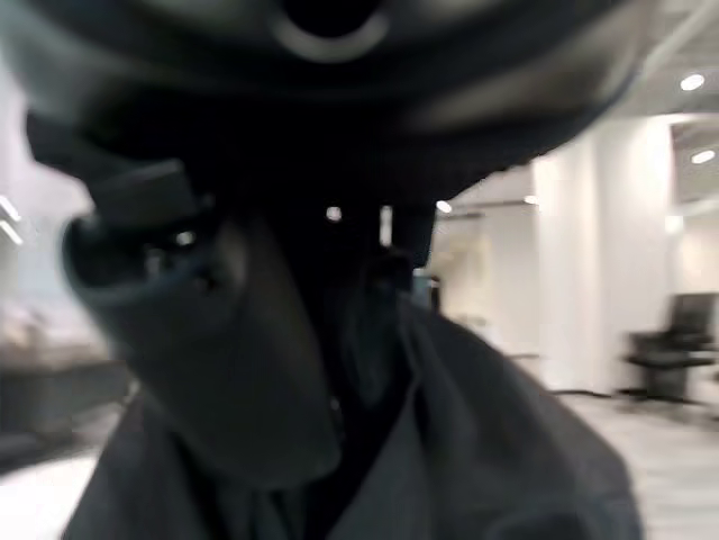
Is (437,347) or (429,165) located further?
(437,347)

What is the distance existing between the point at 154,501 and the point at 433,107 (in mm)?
88

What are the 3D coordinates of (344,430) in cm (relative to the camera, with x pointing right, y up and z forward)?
(-0.3, -3.2, 7.2)

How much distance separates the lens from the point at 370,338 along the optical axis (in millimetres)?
74

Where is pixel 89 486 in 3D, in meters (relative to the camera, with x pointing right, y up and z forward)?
(-0.057, -0.043, 0.071)

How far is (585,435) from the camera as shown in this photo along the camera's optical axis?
80mm

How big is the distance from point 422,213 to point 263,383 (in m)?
0.06

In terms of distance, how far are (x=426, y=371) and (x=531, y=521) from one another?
0.03 meters

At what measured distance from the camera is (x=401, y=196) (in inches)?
2.56

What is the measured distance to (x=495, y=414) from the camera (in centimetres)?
7.4

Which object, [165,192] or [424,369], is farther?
[424,369]

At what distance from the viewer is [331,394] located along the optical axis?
0.07 metres

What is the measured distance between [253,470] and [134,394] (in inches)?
1.30

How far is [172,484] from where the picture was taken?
68mm

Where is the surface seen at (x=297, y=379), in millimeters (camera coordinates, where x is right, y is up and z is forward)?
(-11, -18, 62)

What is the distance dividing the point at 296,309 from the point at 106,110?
4.2 cm

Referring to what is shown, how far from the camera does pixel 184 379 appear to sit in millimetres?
58

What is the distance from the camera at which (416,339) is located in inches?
3.06

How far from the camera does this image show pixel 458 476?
0.07 metres

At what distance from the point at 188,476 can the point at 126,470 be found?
0.49 inches

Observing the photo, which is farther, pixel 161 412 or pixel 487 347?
pixel 487 347
